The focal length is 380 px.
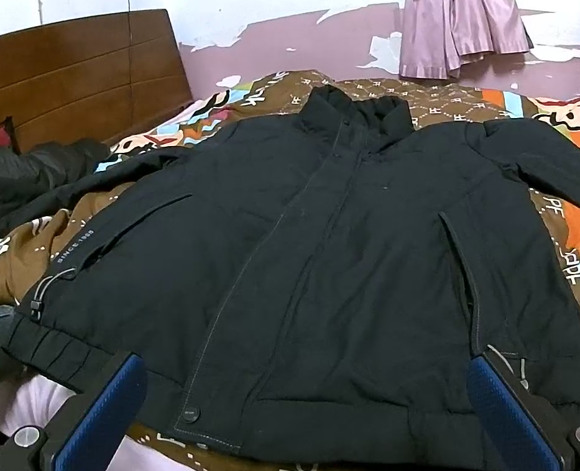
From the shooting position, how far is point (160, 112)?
1.454 meters

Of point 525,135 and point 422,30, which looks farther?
point 422,30

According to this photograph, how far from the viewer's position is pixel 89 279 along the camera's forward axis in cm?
30.2

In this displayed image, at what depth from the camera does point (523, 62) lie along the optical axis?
1.129m

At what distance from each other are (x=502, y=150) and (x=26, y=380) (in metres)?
0.687

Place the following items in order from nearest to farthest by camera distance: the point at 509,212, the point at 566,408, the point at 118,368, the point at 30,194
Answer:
the point at 118,368 < the point at 566,408 < the point at 509,212 < the point at 30,194

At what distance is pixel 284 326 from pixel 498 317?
0.523 ft

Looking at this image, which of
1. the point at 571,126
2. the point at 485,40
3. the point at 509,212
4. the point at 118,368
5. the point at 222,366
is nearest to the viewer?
the point at 118,368

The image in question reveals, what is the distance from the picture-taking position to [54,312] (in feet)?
0.926

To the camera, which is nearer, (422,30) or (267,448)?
(267,448)

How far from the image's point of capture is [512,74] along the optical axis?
3.832 ft

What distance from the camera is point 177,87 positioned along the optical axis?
1548mm

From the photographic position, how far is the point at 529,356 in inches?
8.22

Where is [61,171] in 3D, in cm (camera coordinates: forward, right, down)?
(70.9, -49.3, -14.1)

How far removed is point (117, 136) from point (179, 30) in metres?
0.667

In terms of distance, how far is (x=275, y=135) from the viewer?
2.148ft

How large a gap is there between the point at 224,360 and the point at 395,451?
129 millimetres

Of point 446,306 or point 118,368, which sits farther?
point 446,306

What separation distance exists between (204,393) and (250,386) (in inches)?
1.33

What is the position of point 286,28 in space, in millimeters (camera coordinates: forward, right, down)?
(1403, -20, -847)

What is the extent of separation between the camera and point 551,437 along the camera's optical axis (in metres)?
0.059

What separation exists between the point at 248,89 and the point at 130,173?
86.7 centimetres

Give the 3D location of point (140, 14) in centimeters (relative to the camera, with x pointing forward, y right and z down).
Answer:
(128.3, -61.7, -90.1)
